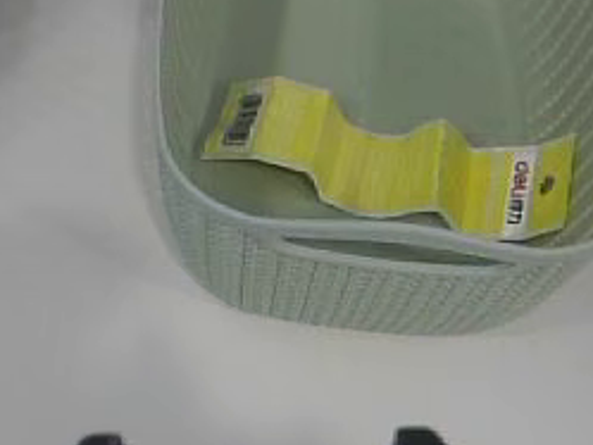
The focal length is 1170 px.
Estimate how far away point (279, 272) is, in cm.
36.2
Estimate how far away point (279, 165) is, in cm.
42.3
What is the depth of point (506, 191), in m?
0.434
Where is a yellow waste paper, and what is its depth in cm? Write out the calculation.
Location: (498, 193)
Edge pixels: (218, 125), (568, 196)
Apparent size = sqrt((568 - 218)^2 + (196 - 125)^2) = 357 px
True size ≈ 13.0 cm
Depth = focal length * true size / apparent size = 1170 * 13.0 / 357 = 42.6 cm
